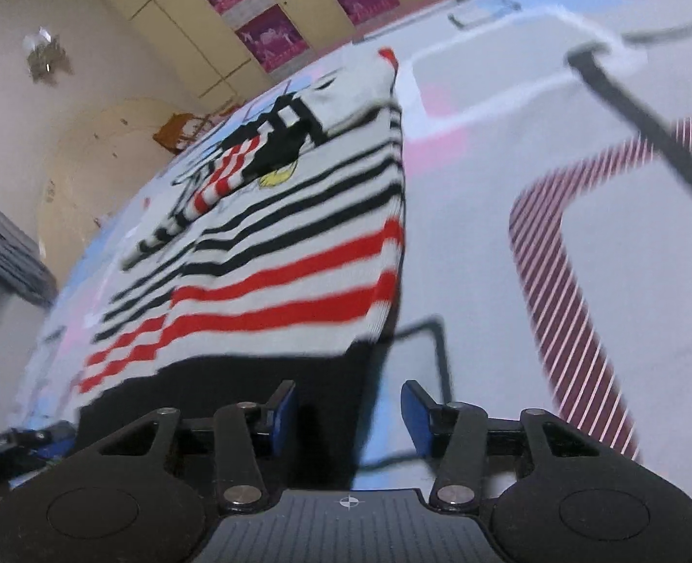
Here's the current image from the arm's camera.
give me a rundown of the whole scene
A striped garment in black, white and red is laid out on a bed with a pale patterned sheet, partly folded over at the far end. A black gripper with blue-tipped fingers is at the bottom of the view. Behind the bed are a curved headboard, a plain wall and cream panels with purple pictures.

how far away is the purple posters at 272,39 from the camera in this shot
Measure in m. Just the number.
2.261

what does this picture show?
A black two-fingered gripper in front of a black, white and red striped garment spread on a patterned bedsheet.

